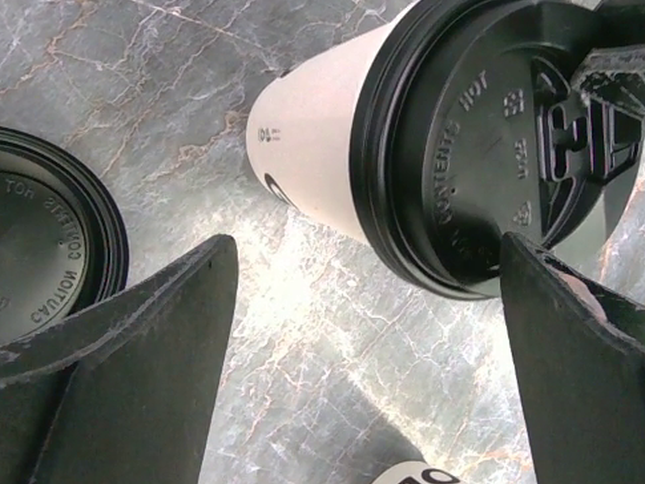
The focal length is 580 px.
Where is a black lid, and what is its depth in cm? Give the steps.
Position in the image: (495, 153)
Edges: (370, 241), (594, 17)
Apparent size = √((594 - 370)² + (241 - 17)²) = 317 px
True size ≈ 8.1 cm
Depth = focal length · true size / apparent size = 580 · 8.1 / 317 = 14.8 cm
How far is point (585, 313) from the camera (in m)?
0.092
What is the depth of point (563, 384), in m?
0.099
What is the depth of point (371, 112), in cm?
13.1
